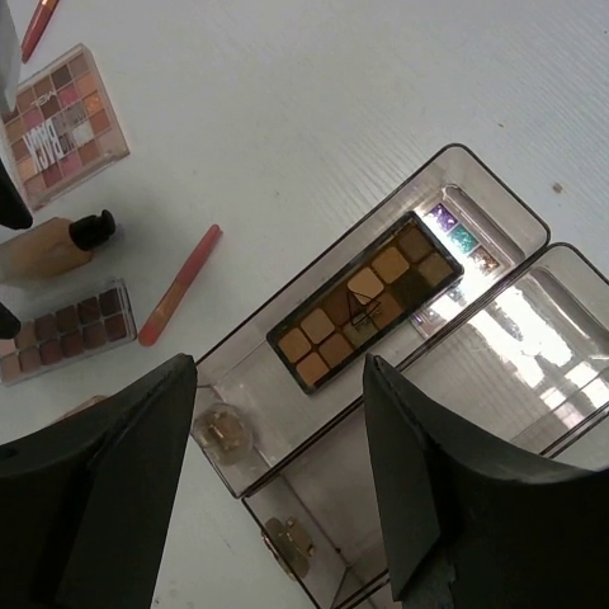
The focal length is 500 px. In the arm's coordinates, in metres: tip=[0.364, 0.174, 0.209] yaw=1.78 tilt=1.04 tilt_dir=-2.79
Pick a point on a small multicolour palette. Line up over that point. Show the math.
Small multicolour palette: pixel (64, 136)
Spot straight below the gripper: (360, 375)
Offset right in the picture ≈ -0.243 m
Offset up in the picture ≈ 0.196 m
Picture right, in the arm's axes = (cos(yaw), sin(yaw)) = (cos(1.78), sin(1.78)) = (-0.208, 0.978)
Picture up, in the arm's axes = (-sin(yaw), cos(yaw)) = (-0.978, -0.208)
Move = offset right · picture right + offset up · picture up = -0.243 · (-0.208, 0.978) + 0.196 · (-0.978, -0.208) = (-0.141, -0.278) m
Target = tip + move = (0.364, 0.174) + (-0.141, -0.278) = (0.223, -0.104) m
Length of the move = √((-0.141)² + (-0.278)²) = 0.312 m
Lined up already (within 0.02 m)? 0.312 ≥ 0.02, so no
